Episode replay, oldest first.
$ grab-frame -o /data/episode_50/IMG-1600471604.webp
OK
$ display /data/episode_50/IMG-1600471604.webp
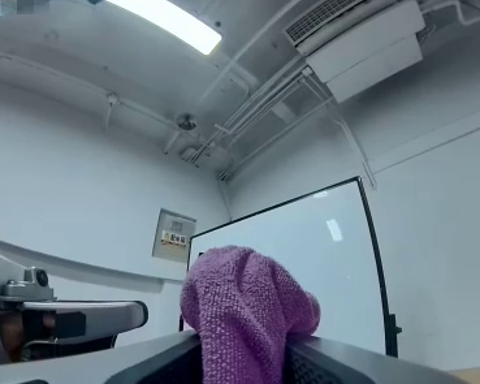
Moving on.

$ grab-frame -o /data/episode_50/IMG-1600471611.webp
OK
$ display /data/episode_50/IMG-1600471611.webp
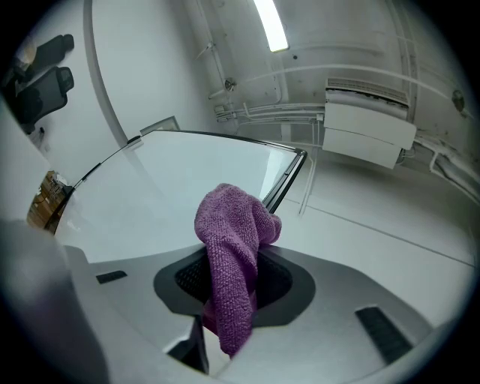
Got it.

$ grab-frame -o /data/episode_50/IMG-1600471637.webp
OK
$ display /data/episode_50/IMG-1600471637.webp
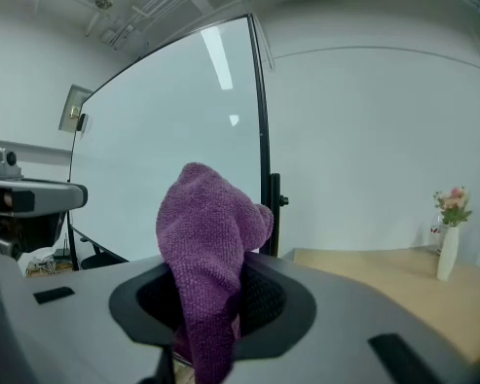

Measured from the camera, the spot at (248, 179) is 0.34 m away.
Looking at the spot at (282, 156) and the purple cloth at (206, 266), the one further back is the spot at (282, 156).
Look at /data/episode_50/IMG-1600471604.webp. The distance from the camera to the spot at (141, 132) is 2.36 m.
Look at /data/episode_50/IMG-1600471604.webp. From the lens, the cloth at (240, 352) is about 0.06 m away.
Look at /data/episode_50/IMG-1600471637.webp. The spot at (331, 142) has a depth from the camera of 0.86 m.
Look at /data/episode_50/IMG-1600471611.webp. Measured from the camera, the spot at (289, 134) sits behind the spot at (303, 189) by 0.53 m.
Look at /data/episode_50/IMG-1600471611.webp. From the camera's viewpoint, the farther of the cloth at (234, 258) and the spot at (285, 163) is the spot at (285, 163).
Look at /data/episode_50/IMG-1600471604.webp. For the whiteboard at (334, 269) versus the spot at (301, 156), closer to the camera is the whiteboard at (334, 269).
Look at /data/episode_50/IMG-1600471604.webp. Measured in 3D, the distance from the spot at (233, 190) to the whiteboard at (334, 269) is 2.15 m.
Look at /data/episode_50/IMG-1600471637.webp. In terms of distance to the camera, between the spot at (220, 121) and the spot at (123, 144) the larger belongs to the spot at (123, 144).
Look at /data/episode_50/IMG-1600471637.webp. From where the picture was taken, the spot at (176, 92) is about 0.38 m away.
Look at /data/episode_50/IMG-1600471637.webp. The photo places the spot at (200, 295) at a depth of 0.06 m.
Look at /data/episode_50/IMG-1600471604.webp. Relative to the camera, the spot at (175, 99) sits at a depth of 2.17 m.
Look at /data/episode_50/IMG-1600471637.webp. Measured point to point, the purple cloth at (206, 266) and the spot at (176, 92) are 0.51 m apart.
